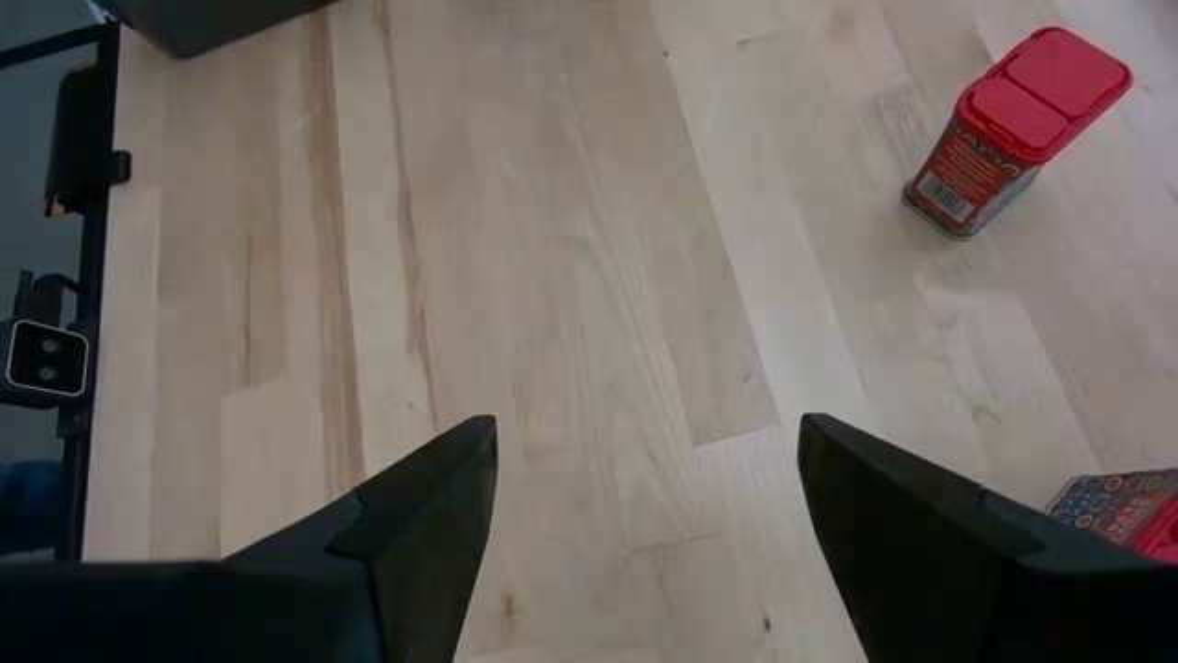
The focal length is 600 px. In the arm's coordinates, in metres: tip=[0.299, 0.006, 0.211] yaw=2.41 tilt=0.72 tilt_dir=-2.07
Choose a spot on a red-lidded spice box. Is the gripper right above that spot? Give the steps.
Red-lidded spice box: pixel (1027, 107)
Where the gripper would land: (690, 502)
Error right in the picture ≈ 0.160 m
Error up in the picture ≈ 0.162 m
Picture right, in the arm's axes = (cos(yaw), sin(yaw)) = (cos(2.41), sin(2.41)) = (-0.744, 0.668)
Picture up, in the arm's axes = (-sin(yaw), cos(yaw)) = (-0.668, -0.744)
Move = error right × picture right + error up × picture up = 0.160 × (-0.744, 0.668) + 0.162 × (-0.668, -0.744) = (-0.227, -0.014) m
Goal = tip + move = (0.299, 0.006) + (-0.227, -0.014) = (0.072, -0.008) m
Length of the move = √((-0.227)² + (-0.014)²) = 0.227 m
Lined up (within 0.02 m)? 0.227 ≥ 0.02, so no
